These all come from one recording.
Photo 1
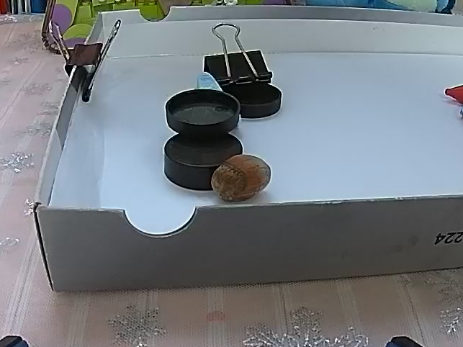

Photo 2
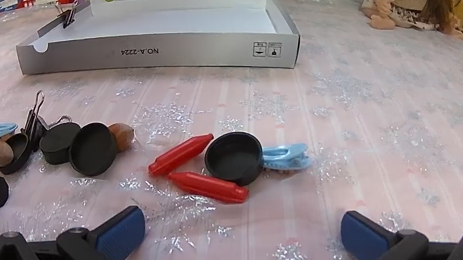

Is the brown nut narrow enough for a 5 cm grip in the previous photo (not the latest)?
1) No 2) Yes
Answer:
2) Yes
